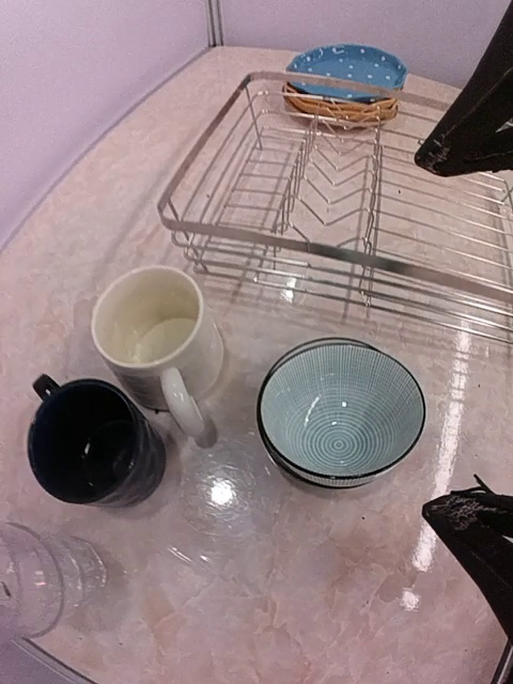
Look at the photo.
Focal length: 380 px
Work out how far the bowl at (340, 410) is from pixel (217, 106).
55.5 cm

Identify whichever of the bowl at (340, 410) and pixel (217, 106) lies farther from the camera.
Pixel (217, 106)

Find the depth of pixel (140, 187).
46.8 cm

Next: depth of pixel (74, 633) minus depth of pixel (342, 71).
-27.2 cm

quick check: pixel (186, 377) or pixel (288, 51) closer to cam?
Pixel (186, 377)

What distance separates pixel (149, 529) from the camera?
27.9 cm

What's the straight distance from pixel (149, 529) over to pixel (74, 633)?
12.9 cm

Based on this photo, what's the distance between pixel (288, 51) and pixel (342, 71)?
31.1 cm

